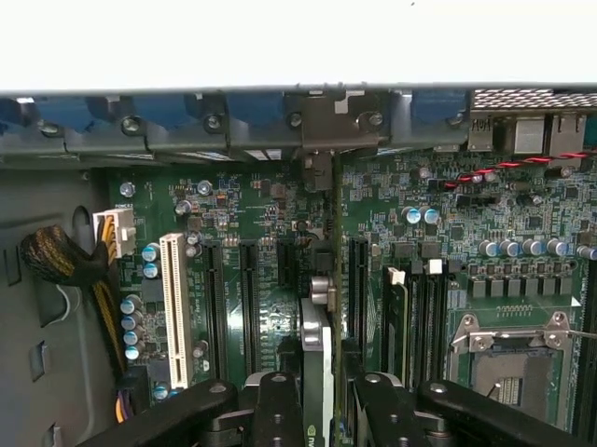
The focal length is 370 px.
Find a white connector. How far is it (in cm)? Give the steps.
Location: (123, 216)
Opposite edges: (112, 210), (118, 258)
Size in the image = sqrt((118 - 112)^2 + (258 - 210)^2) = 48 px
Actual size ≈ 2.4 cm
Depth = focal length * actual size / size in the image = 370 * 2.4 / 48 = 18.5 cm
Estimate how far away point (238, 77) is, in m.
0.051
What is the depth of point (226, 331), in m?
0.213
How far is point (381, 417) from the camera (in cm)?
8.4
